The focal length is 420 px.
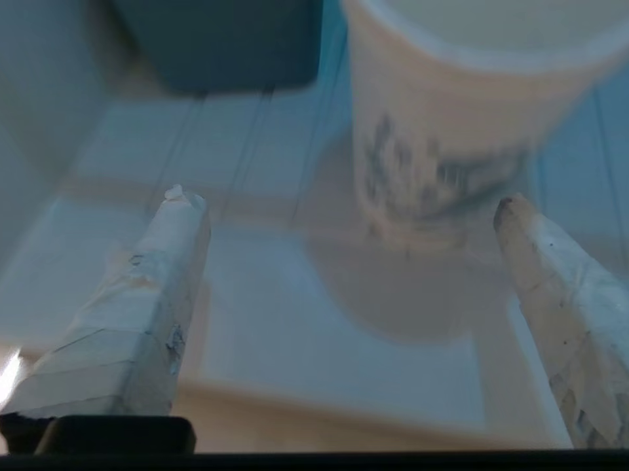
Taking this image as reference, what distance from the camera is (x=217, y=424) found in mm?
194

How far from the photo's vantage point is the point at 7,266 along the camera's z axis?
0.243m

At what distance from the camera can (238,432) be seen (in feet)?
0.629

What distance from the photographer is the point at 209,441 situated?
191 millimetres
